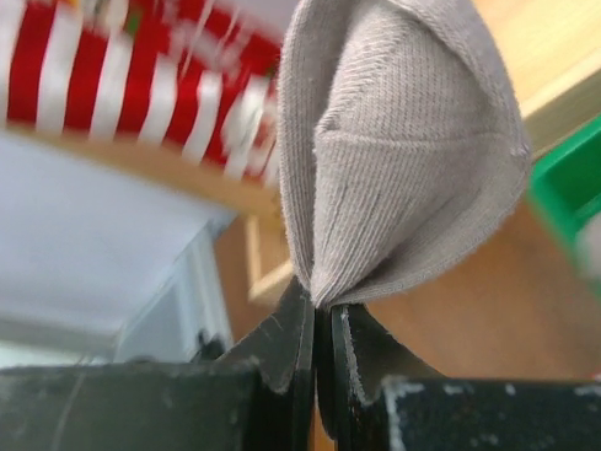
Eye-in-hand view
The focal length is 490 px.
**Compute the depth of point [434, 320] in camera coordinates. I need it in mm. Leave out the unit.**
406

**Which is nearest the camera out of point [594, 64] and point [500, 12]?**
point [594, 64]

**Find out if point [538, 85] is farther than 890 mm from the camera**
no

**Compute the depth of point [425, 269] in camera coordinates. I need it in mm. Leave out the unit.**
107

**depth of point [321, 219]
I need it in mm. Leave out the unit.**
102

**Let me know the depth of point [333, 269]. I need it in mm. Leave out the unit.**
103

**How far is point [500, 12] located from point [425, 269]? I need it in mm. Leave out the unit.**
441

